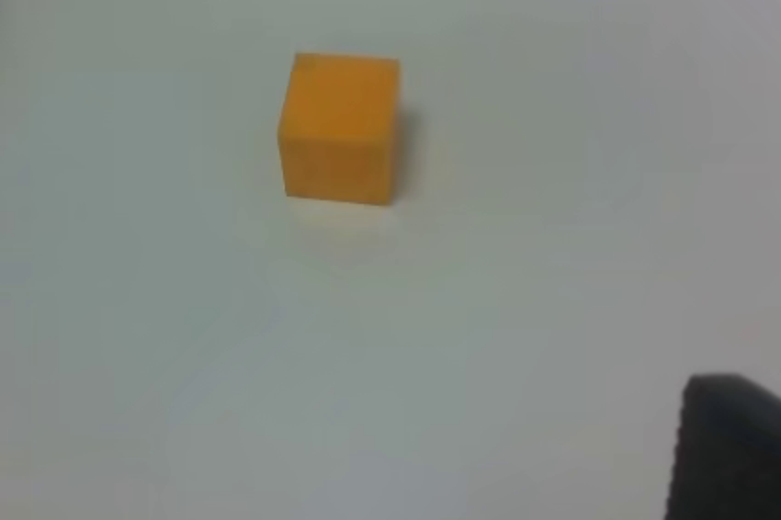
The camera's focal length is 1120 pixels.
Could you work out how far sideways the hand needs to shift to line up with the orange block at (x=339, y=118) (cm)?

right by 4

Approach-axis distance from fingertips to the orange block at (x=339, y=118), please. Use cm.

27

